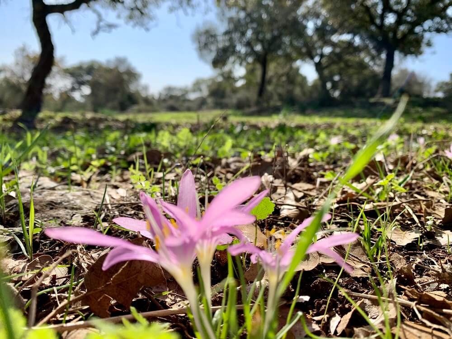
**How long would a straight line from the pink petal at (86, 237) to the small stick at (127, 317) be in m? Digits only.**
0.090

**How long would a straight line from the blurred pink flower at (287, 253) to the brown fallen leaf at (119, 283) be in m? Digits only.**
0.116

**How long would a straight line from point (151, 280) to the blade of grass at (22, 214) be in m? Digits only.**
0.109

